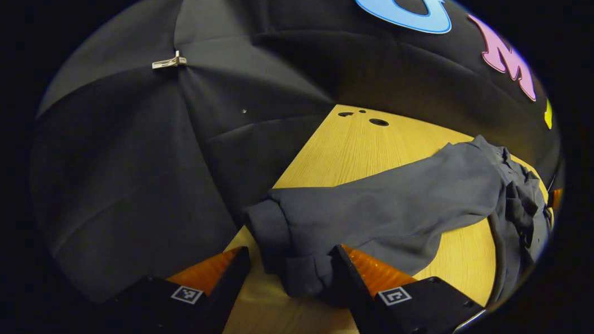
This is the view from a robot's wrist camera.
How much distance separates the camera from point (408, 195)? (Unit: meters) Approximately 0.186 meters
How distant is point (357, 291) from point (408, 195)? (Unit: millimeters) Approximately 156 millimeters
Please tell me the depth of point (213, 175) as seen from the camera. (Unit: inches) Approximately 21.1 inches
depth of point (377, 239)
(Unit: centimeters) Approximately 14.2 centimeters
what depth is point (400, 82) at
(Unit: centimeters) Approximately 41.8 centimeters
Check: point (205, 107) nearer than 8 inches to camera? No
